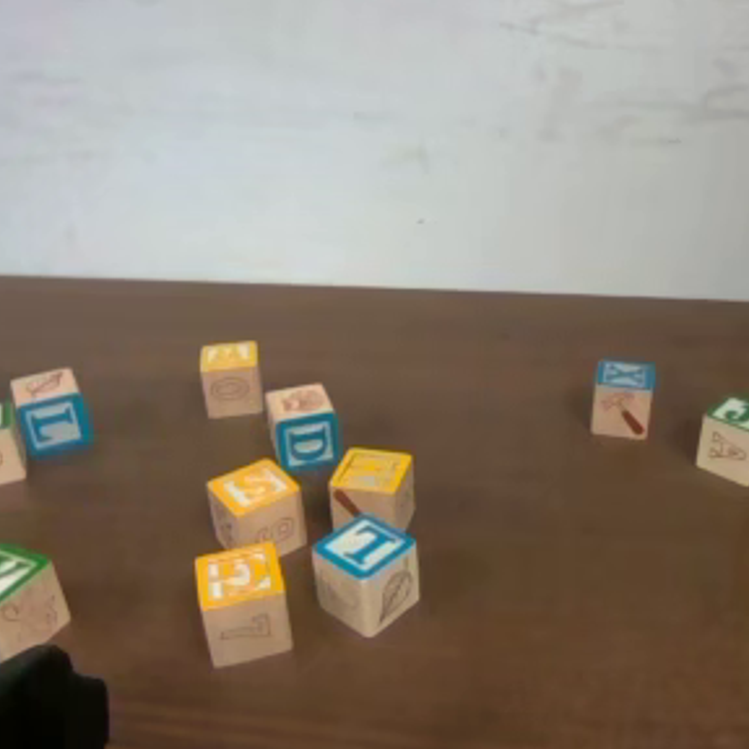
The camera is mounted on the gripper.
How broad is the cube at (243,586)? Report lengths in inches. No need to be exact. Around 1 inch, I'd say.
